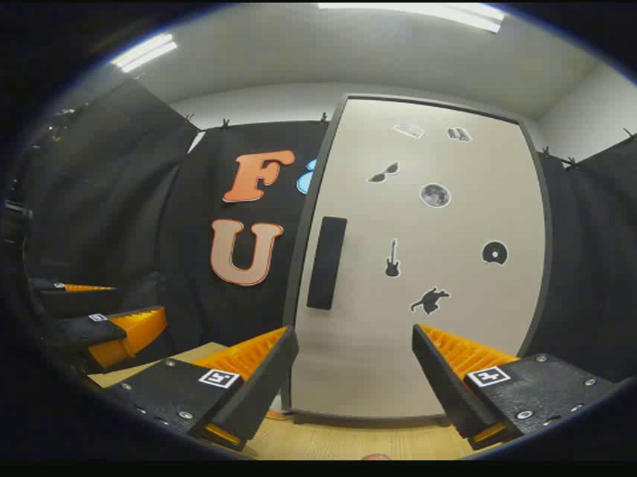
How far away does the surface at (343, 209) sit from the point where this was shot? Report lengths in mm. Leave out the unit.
336
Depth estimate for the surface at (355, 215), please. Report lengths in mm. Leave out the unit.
331
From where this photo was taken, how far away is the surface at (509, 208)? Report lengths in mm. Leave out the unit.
276
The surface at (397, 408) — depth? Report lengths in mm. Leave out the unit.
259
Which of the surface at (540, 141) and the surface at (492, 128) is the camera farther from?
surface at (540, 141)
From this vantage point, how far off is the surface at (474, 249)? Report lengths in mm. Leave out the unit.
281
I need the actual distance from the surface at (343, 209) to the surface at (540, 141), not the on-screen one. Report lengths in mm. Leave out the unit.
2528
